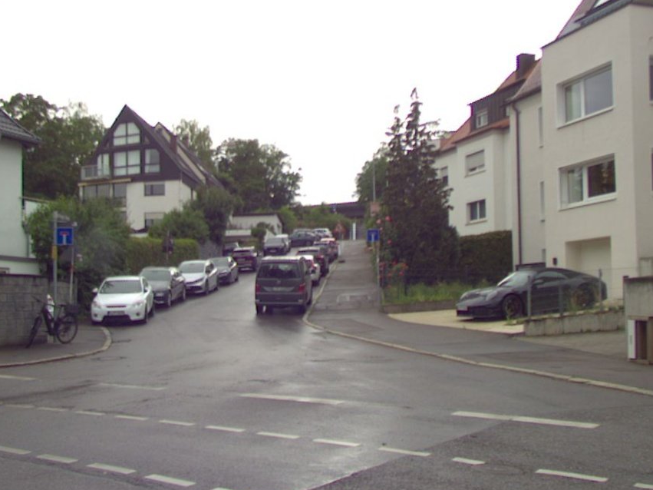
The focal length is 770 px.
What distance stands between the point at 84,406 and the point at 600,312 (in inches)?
607

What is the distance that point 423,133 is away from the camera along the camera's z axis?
1328 inches

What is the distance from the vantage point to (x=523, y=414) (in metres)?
8.70

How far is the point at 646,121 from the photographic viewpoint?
1047 inches

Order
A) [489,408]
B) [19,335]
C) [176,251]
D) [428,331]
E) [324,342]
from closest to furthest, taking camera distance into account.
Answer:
[489,408] < [19,335] < [324,342] < [428,331] < [176,251]

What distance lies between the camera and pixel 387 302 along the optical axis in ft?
91.4

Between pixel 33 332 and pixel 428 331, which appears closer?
pixel 33 332

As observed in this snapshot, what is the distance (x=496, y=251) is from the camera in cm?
3547

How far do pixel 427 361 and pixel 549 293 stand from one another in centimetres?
504

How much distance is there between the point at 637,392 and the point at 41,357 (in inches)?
466

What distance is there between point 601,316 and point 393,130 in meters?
16.1

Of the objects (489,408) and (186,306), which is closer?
(489,408)

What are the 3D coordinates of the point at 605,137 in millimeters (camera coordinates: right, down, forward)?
(9354, -3480, 27421)

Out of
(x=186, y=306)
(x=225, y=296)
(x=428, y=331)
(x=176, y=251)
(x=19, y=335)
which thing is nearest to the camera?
(x=19, y=335)

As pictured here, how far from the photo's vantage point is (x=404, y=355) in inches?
614

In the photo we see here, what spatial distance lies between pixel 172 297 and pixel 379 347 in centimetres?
1473

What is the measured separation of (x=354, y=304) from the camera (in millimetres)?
30706

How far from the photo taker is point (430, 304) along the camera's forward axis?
2744cm

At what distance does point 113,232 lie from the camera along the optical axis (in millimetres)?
26821

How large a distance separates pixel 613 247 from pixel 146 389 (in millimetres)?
20623

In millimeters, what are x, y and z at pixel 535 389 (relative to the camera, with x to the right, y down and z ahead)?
(2760, 1887, 10543)

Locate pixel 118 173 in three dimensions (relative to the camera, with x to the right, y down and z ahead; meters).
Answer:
(-19.13, -6.32, 68.88)

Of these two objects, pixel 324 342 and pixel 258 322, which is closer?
pixel 324 342
